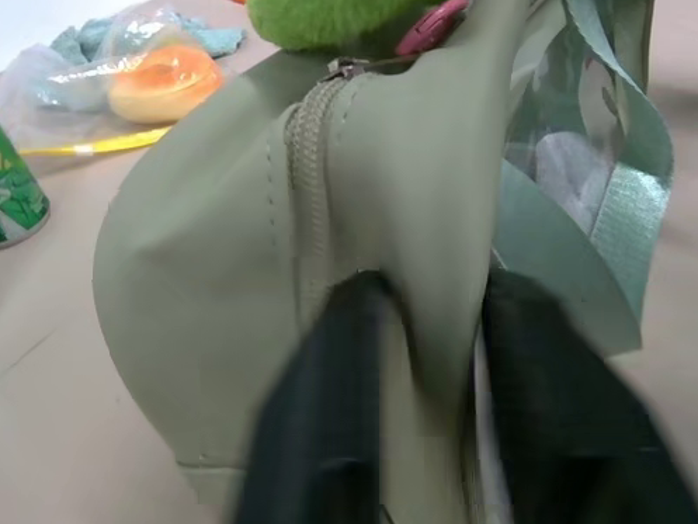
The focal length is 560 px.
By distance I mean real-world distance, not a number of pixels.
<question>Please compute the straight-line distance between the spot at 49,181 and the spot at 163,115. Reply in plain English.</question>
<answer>Just about 9.7 centimeters.</answer>
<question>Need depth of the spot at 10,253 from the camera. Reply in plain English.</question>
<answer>Estimated at 36.1 centimeters.</answer>
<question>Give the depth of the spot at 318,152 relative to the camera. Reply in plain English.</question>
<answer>Around 9.9 centimeters.</answer>
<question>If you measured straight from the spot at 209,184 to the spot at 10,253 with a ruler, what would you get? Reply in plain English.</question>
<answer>About 31.0 centimeters.</answer>
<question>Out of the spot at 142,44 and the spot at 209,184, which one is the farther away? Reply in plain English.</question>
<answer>My answer is the spot at 142,44.</answer>
